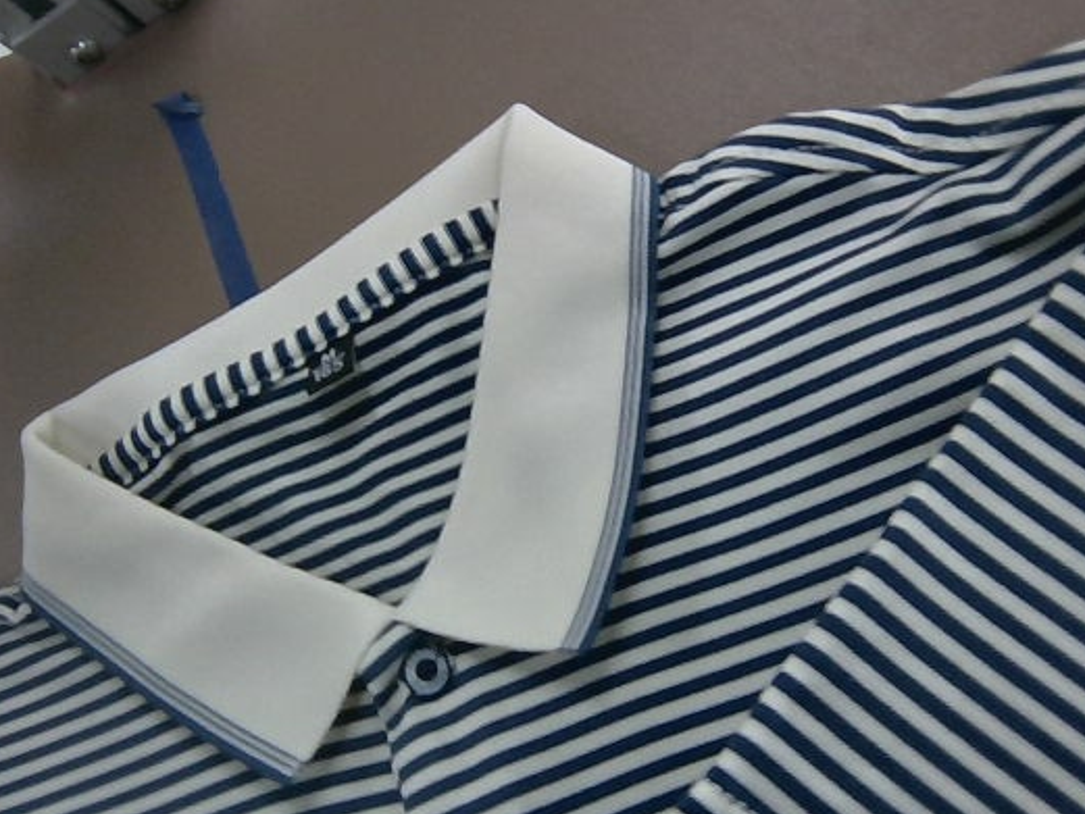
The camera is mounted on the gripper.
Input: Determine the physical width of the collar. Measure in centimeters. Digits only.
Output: 16.1
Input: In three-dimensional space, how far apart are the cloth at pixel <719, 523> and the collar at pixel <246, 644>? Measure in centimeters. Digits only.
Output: 11.7
